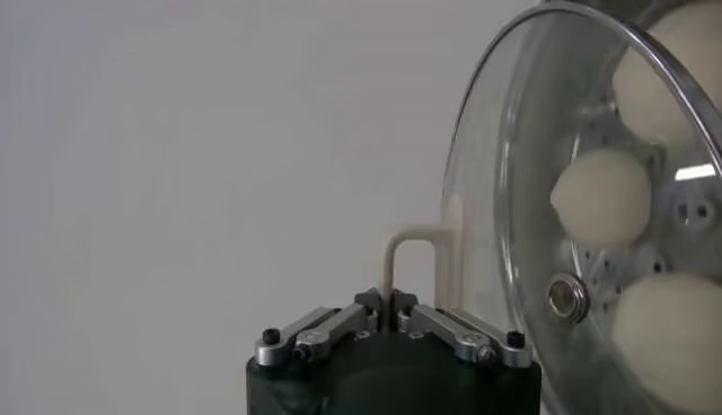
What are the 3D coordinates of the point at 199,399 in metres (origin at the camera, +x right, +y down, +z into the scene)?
(-0.211, 0.241, 0.480)

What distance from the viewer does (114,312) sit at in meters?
0.485

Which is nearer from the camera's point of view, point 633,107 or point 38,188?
point 633,107

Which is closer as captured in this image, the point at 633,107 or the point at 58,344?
the point at 633,107

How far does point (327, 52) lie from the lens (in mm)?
499

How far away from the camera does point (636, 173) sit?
0.822 feet

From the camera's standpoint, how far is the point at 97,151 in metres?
0.495

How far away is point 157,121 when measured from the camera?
495 mm

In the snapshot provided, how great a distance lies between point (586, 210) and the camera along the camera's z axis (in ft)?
0.882

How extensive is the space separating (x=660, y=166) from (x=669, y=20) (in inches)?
3.56

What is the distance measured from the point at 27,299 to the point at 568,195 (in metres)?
0.645

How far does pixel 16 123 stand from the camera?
1.635 feet

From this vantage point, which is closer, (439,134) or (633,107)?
(633,107)

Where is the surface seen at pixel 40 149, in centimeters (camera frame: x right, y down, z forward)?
(-43.2, -8.6, 49.6)

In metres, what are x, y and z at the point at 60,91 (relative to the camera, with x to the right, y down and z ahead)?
(-0.407, -0.164, 0.498)

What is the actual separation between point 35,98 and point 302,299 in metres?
0.452

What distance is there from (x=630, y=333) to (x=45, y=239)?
2.079ft

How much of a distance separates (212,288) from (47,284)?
22.1cm

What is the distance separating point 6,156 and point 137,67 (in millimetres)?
212

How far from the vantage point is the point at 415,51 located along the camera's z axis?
50.1cm

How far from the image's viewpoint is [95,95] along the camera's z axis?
49.7 cm
